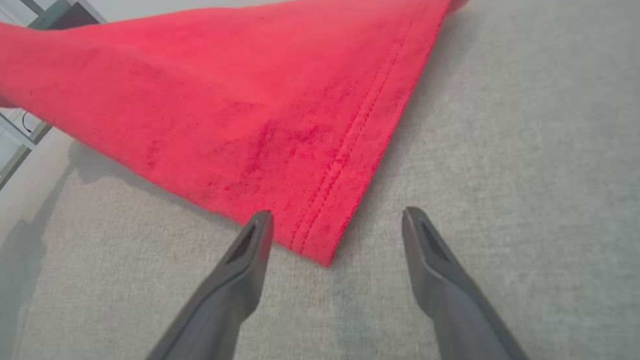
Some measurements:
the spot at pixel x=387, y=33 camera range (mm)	175
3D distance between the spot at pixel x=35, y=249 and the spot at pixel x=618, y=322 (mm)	407
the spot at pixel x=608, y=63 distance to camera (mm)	122
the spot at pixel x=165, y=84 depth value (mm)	215
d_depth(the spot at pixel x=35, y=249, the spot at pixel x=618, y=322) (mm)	215
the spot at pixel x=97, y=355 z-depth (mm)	187
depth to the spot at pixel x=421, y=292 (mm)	84
